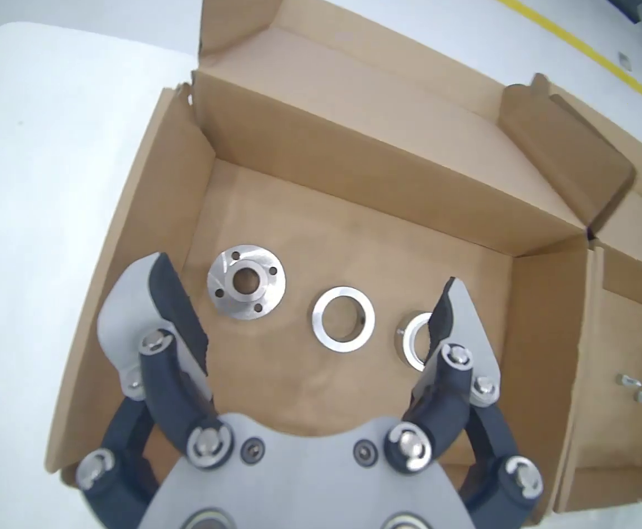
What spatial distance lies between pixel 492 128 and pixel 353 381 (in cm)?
33.2

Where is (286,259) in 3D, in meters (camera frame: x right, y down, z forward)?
(-0.027, -0.004, 0.211)

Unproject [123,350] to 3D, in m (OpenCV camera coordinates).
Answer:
(-0.061, 0.027, 0.077)

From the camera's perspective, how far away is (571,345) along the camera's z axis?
198mm

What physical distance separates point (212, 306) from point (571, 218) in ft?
0.962

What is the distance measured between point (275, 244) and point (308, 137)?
82 millimetres

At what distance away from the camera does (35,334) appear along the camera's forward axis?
171 millimetres

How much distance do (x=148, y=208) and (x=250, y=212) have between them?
0.078 m

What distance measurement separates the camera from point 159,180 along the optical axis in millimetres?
145

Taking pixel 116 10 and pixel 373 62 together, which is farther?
pixel 373 62

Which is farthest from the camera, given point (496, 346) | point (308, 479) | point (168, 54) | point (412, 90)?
point (412, 90)

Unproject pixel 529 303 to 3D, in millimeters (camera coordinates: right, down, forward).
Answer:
(188, 35, 239)

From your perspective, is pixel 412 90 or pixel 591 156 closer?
pixel 591 156

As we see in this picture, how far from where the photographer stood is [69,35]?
7.37 inches

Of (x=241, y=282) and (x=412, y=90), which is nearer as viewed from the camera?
(x=241, y=282)

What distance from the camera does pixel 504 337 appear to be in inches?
9.91

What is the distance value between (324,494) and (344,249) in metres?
0.185

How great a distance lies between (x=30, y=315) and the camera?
17.1 centimetres

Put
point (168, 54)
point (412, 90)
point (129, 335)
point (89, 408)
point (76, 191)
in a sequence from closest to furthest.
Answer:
1. point (129, 335)
2. point (89, 408)
3. point (76, 191)
4. point (168, 54)
5. point (412, 90)

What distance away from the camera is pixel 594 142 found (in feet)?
0.729

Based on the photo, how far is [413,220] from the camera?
9.37 inches

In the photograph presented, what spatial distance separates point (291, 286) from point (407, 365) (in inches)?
4.68

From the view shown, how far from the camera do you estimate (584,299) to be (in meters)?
0.198
